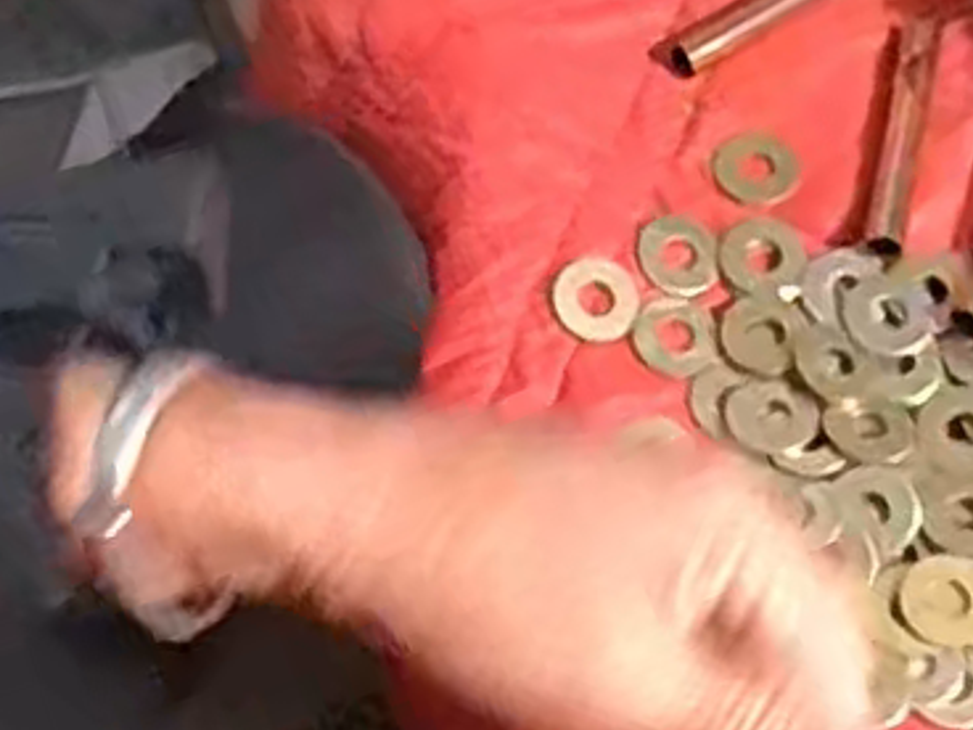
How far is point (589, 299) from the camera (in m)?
0.432
